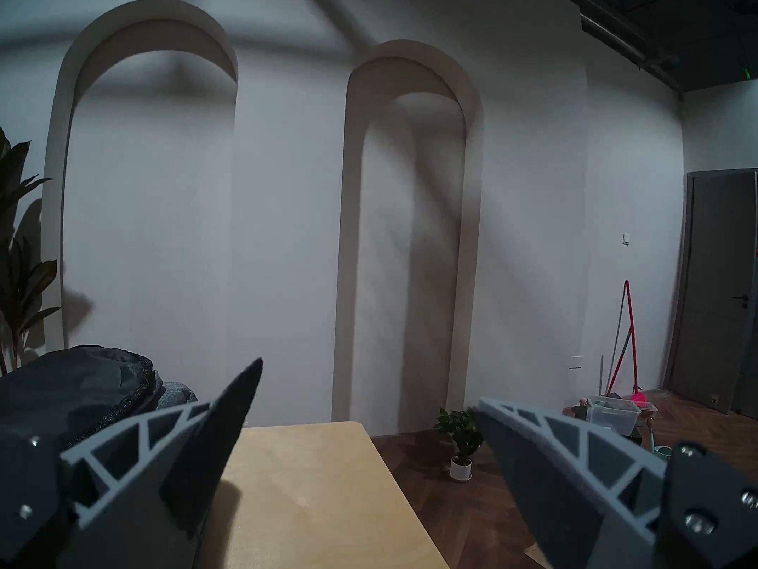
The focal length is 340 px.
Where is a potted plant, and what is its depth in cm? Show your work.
Pixel: (460, 424)
Edge pixels: (451, 411), (471, 471)
Size in pixels = sqrt((471 - 451)^2 + (471 - 411)^2) = 63 px
Real size ≈ 31.1 cm
Distance from the camera = focal length * real size / size in pixels = 340 * 31.1 / 63 = 167.8 cm
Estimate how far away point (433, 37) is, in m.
1.637
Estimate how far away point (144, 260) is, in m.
1.532
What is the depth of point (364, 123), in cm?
177.3
